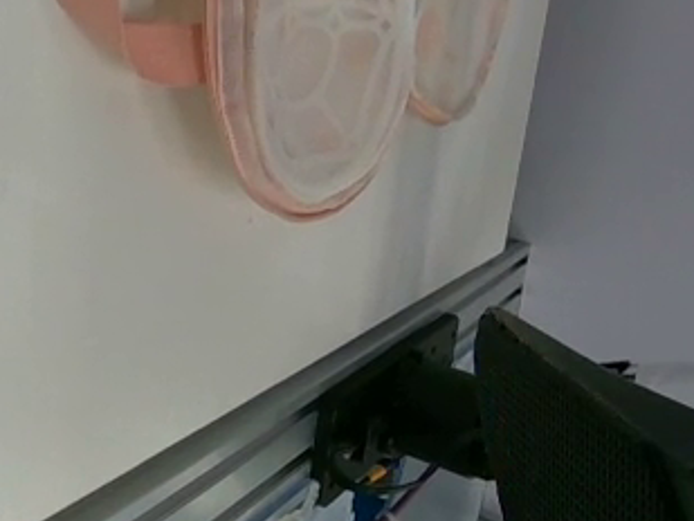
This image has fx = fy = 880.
Query: what is distance of the spot at pixel [634, 189] to the camera
Round it.
Result: 79 centimeters.
Query: If I'm looking through this camera, how far away is the spot at pixel [93, 483]? Round it.
Result: 33 centimeters.
Query: Camera-to-spot at pixel [169, 214] range? Round it.
Result: 33 centimeters.
Query: What distance is the spot at pixel [585, 120] from the camera at? Round it.
Result: 79 centimeters.
Query: Of the two, the spot at pixel [652, 140] and the spot at pixel [329, 288], which is closest to the camera?
Result: The spot at pixel [329, 288].
Query: What's the straight distance from the spot at pixel [329, 288] over to the spot at pixel [93, 483]? Round it.
Result: 18 centimeters.
Query: How far from the camera would you say the spot at pixel [492, 196] is? Round it.
Result: 71 centimeters.
